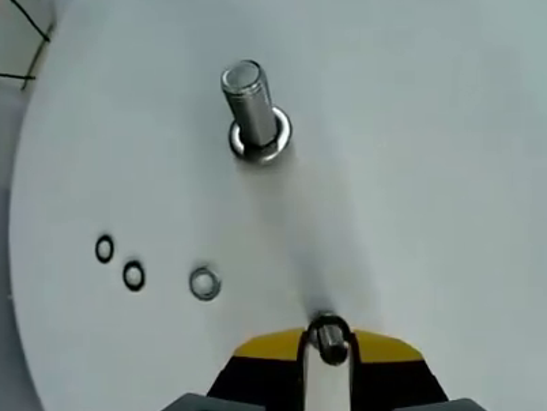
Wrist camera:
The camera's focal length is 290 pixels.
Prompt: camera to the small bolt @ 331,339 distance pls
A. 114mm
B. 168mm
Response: A. 114mm

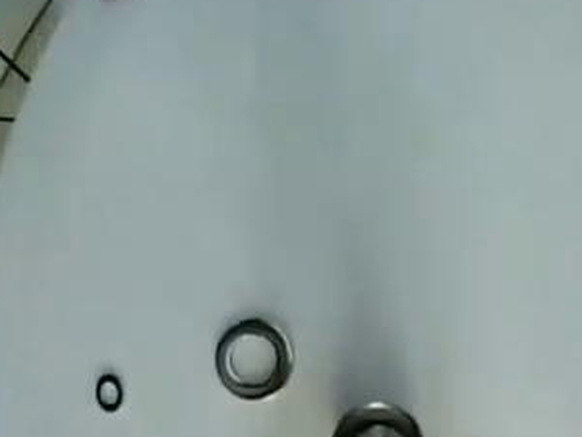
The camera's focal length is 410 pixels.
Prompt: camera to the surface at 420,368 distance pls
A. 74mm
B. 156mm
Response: B. 156mm

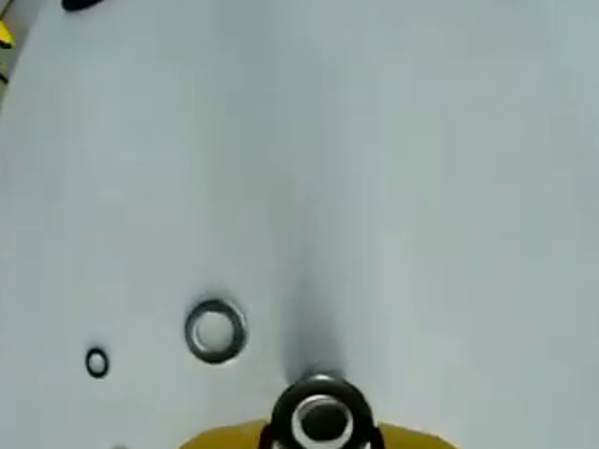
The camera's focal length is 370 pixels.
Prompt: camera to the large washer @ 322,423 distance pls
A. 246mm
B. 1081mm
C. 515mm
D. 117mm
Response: D. 117mm

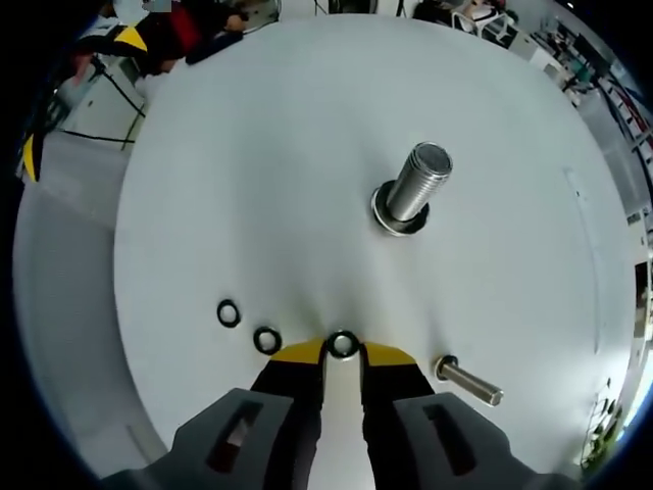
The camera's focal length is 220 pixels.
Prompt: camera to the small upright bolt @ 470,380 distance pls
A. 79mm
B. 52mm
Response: A. 79mm

